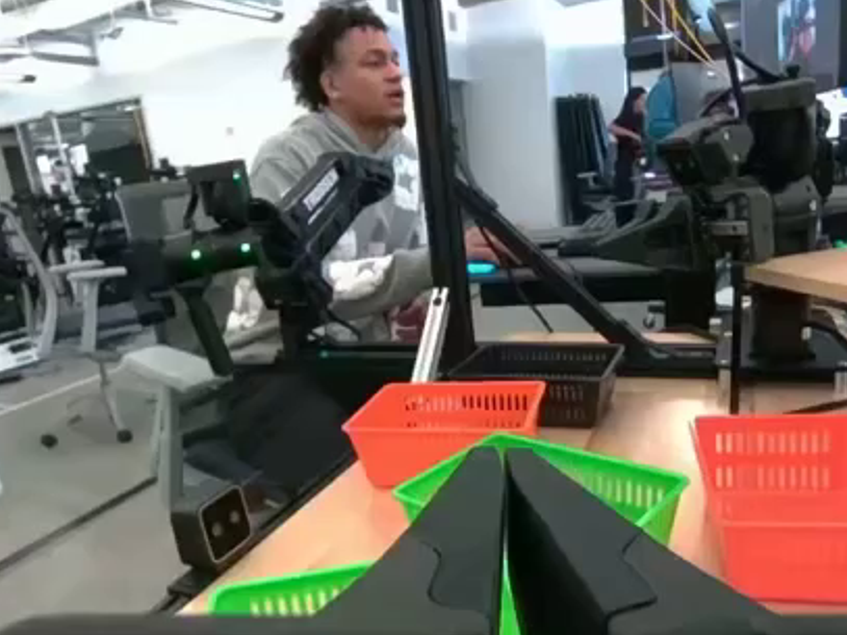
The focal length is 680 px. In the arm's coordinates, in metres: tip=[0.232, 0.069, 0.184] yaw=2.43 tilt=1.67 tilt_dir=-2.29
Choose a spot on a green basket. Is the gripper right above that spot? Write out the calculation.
Green basket: pixel (294, 594)
Where the gripper would land: below the picture
Error right in the picture ~ -0.104 m
Error up in the picture ~ 0.210 m
Picture right, in the arm's axes = (cos(yaw), sin(yaw)) = (cos(2.43), sin(2.43)) = (-0.757, 0.653)
Picture up, in the arm's axes = (-sin(yaw), cos(yaw)) = (-0.653, -0.757)
Move = error right * picture right + error up * picture up = -0.104 * (-0.757, 0.653) + 0.210 * (-0.653, -0.757) = (-0.058, -0.227) m
New position = tip + move = (0.232, 0.069) + (-0.058, -0.227) = (0.174, -0.158) m
Distance to move = sqrt((-0.058)**2 + (-0.227)**2) = 0.234 m
Lined up (within 0.02 m)? 0.234 >= 0.02, so no
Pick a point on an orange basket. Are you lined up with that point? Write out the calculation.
Orange basket: pixel (433, 436)
Where the gripper would land: below the picture
Error right in the picture ~ -0.031 m
Error up in the picture ~ 0.401 m
Picture right, in the arm's axes = (cos(yaw), sin(yaw)) = (cos(2.43), sin(2.43)) = (-0.757, 0.653)
Picture up, in the arm's axes = (-sin(yaw), cos(yaw)) = (-0.653, -0.757)
Move = error right * picture right + error up * picture up = -0.031 * (-0.757, 0.653) + 0.401 * (-0.653, -0.757) = (-0.238, -0.324) m
New position = tip + move = (0.232, 0.069) + (-0.238, -0.324) = (-0.006, -0.255) m
Distance to move = sqrt((-0.238)**2 + (-0.324)**2) = 0.402 m
Lined up (within 0.02 m)? 0.402 >= 0.02, so no
